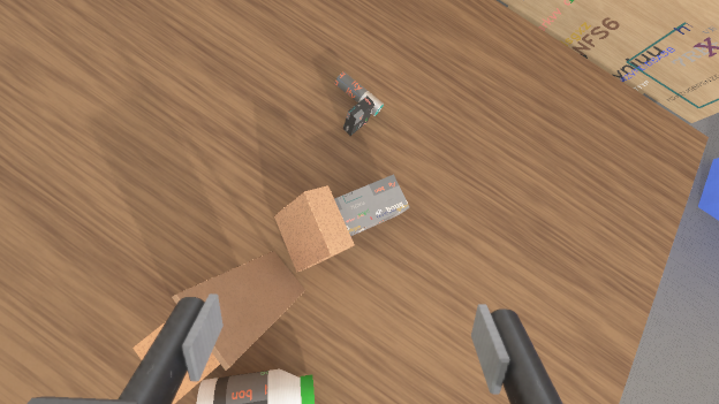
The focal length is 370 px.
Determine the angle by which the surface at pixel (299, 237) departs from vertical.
30°
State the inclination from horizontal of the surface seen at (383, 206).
0°
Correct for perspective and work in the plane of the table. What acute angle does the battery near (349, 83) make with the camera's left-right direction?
39°
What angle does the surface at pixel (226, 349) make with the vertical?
21°
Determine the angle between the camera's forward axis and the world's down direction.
15°
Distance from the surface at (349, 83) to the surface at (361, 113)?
69 millimeters
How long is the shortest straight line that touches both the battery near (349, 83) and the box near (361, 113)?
8 millimeters
